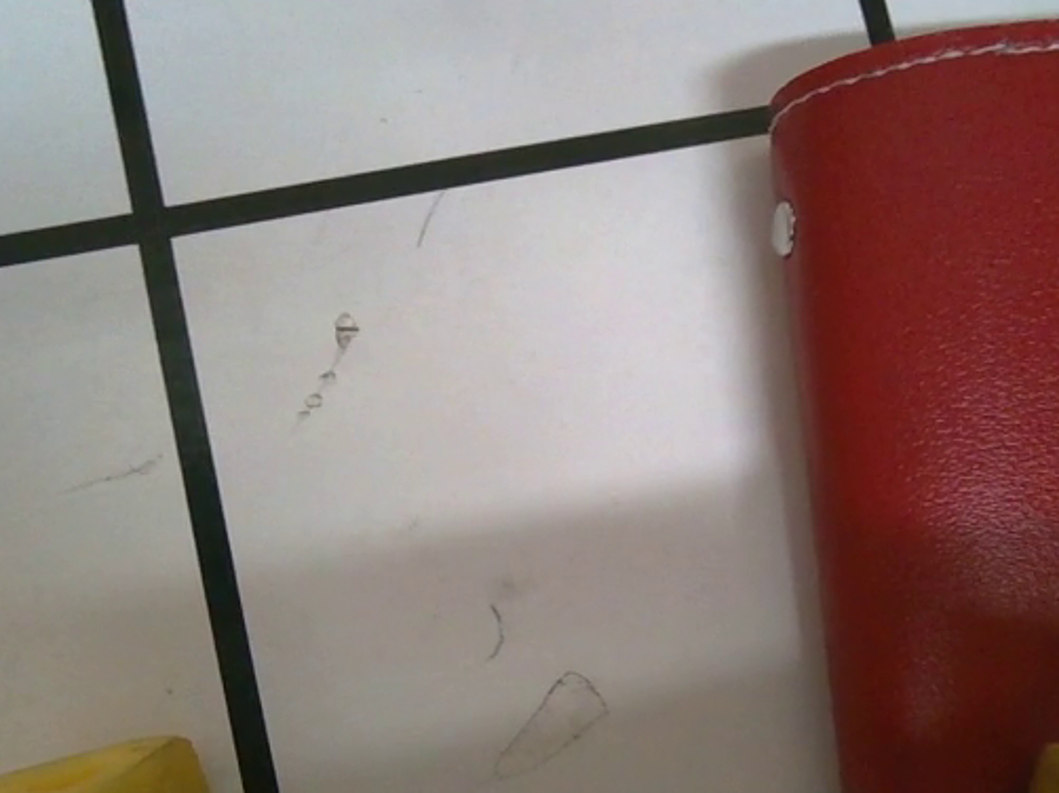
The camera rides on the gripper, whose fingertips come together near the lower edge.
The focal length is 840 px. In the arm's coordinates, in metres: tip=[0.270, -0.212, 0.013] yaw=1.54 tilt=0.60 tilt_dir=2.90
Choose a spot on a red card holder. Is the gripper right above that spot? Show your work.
Red card holder: pixel (1026, 233)
Going straight down, the gripper lands at: (607, 769)
Error right in the image: about 0.044 m
Error up in the image: about 0.060 m
Image right, in the arm's axes = (cos(yaw), sin(yaw)) = (cos(1.54), sin(1.54)) = (0.031, 1.000)
Image up, in the arm's axes = (-sin(yaw), cos(yaw)) = (-1.000, 0.031)
Move = error right * image right + error up * image up = 0.044 * (0.031, 1.000) + 0.060 * (-1.000, 0.031) = (-0.059, 0.046) m
Goal = tip + move = (0.270, -0.212) + (-0.059, 0.046) = (0.211, -0.166) m
Distance to move = sqrt((-0.059)^2 + 0.046^2) = 0.075 m
Lined up (within 0.02 m)? 0.075 >= 0.02, so no
